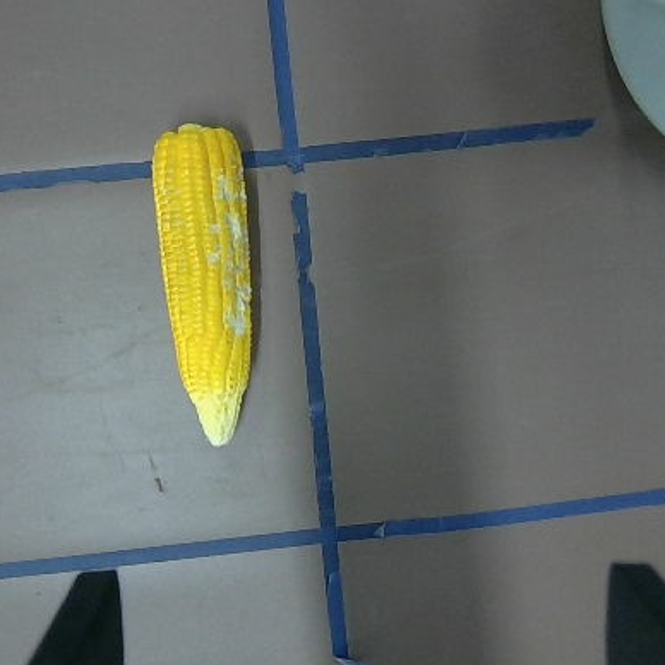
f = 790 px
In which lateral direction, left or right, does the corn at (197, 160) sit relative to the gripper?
left

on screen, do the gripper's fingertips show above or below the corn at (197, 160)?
below

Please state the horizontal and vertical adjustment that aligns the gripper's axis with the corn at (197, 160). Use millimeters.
left by 67; up by 105

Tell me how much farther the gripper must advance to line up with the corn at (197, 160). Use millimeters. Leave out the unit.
290

